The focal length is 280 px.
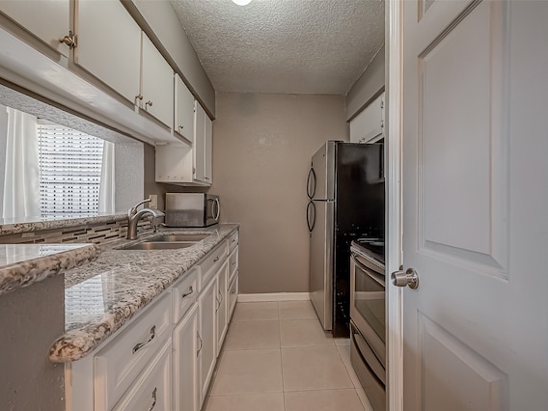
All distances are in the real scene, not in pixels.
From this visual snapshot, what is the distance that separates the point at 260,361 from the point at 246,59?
260 cm

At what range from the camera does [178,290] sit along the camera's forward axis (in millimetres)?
1100

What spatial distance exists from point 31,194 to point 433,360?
8.03 ft

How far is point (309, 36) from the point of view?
7.30ft

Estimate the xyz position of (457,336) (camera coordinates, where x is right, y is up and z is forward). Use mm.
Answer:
(477, -339, 695)

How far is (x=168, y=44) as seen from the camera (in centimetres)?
184

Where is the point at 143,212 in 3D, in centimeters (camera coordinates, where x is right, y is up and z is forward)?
(-86, -5, 186)

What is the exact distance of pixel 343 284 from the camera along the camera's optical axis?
7.79 feet

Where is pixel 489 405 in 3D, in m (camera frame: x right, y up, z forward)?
(0.48, -0.45, 0.60)

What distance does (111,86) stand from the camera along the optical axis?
4.07ft

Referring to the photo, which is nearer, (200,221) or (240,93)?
(200,221)

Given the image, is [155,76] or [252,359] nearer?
[155,76]

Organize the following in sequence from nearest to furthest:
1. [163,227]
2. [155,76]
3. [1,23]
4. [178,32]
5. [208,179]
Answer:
[1,23] < [155,76] < [178,32] < [163,227] < [208,179]

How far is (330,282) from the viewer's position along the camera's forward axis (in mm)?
2412

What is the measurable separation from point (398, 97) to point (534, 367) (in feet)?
2.86

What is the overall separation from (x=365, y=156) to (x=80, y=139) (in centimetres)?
233

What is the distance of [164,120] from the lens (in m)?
1.86

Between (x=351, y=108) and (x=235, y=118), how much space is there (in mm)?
1369

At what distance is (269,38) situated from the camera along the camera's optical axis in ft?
7.40

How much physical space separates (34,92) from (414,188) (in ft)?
5.21

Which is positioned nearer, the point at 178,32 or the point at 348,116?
the point at 178,32

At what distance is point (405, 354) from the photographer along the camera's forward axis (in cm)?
96

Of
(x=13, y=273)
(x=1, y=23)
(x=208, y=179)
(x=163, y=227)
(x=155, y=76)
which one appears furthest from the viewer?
(x=208, y=179)
